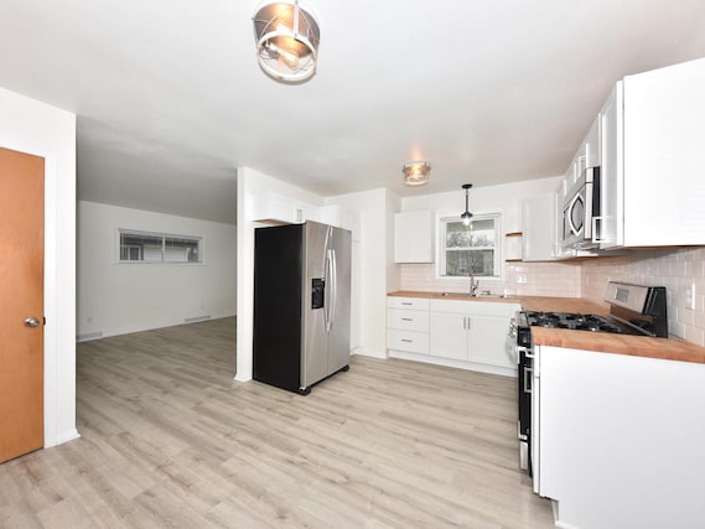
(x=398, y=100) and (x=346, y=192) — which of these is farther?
(x=346, y=192)

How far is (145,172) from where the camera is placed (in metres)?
3.51

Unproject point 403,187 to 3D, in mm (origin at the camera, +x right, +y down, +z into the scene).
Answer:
(727, -1141, 4299)

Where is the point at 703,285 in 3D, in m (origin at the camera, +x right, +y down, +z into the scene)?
(1.59, 0.09, 1.40)

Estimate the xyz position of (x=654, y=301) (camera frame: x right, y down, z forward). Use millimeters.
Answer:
(1630, 200, 1653)

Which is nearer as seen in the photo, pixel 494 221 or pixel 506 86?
pixel 506 86

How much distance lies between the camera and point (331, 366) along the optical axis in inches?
133

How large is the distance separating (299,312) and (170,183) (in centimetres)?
282

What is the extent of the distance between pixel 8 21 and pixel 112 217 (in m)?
4.98

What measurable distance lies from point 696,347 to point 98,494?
10.4 ft

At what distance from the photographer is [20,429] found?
1.84 metres

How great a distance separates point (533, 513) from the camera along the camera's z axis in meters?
1.62

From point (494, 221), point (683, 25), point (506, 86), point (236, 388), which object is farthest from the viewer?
point (494, 221)

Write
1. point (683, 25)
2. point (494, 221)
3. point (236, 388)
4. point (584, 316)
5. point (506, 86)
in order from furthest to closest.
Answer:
point (494, 221), point (236, 388), point (584, 316), point (506, 86), point (683, 25)

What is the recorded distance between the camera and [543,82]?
1.84 m

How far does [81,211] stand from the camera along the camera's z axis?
4.81 meters

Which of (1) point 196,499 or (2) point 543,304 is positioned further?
(2) point 543,304

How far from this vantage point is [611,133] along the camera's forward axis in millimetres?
1469

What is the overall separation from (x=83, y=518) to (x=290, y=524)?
3.58 ft

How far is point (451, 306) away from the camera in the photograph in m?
3.85

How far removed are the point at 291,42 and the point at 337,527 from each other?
7.75 ft

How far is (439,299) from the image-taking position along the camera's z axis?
390 cm

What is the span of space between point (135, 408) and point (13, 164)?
7.17 feet
